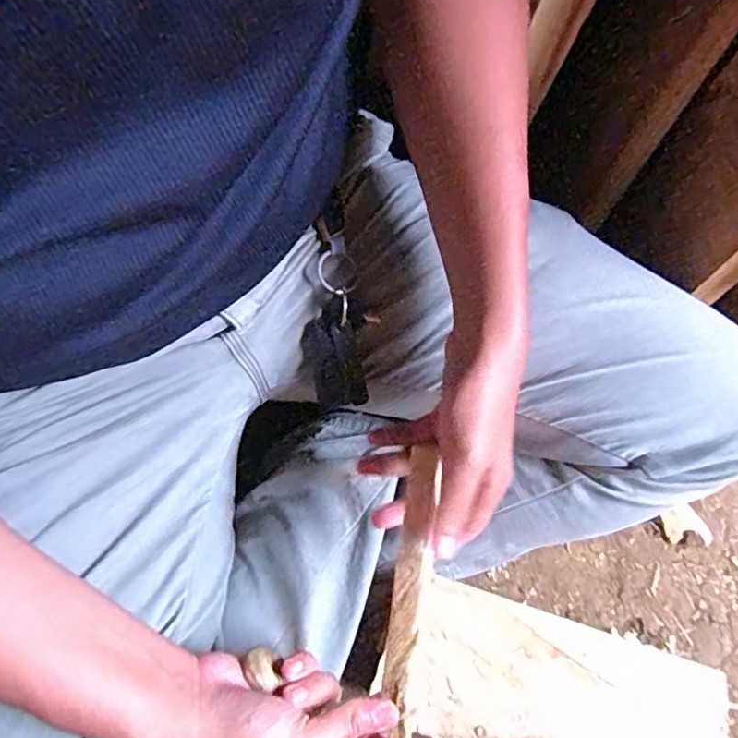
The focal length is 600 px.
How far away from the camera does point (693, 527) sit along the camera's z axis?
1.986 ft

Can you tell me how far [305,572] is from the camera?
1.496 ft

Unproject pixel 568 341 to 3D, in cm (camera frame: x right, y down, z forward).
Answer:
(14.2, -1.9, 41.7)

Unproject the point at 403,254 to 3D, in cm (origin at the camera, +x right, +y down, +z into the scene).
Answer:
(2.6, -8.4, 44.3)

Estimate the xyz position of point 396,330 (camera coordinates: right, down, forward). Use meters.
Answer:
(0.021, -0.028, 0.441)

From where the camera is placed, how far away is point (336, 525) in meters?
0.500

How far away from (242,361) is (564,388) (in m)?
0.228

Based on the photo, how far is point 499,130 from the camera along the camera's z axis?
33.1 cm

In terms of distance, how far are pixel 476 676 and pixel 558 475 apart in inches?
6.85

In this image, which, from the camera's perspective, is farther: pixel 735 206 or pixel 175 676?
pixel 735 206

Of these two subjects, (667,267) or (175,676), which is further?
(667,267)

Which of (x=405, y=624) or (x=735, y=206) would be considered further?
(x=735, y=206)

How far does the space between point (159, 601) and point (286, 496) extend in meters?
0.147

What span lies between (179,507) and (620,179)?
0.439m

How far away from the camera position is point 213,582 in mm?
420

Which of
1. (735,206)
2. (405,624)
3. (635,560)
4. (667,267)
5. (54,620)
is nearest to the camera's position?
(54,620)

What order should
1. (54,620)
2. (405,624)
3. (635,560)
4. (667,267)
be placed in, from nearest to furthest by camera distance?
(54,620)
(405,624)
(667,267)
(635,560)

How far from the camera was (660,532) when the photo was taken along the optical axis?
0.610 m

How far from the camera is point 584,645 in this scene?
462 mm

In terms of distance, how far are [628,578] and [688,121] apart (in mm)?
434

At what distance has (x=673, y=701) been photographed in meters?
0.440

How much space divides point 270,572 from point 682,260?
0.402m

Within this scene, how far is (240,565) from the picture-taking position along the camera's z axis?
45.6 centimetres
